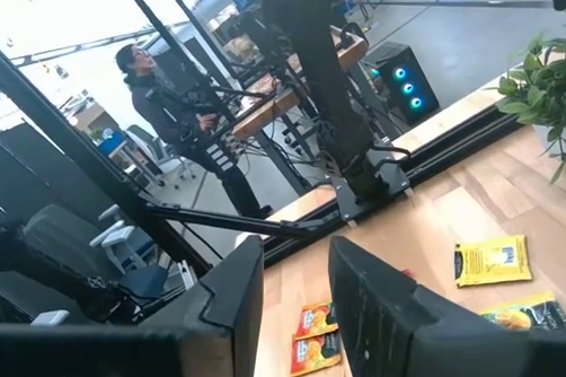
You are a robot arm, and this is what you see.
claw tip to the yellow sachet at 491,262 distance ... 398mm.
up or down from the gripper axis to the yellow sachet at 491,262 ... Down.
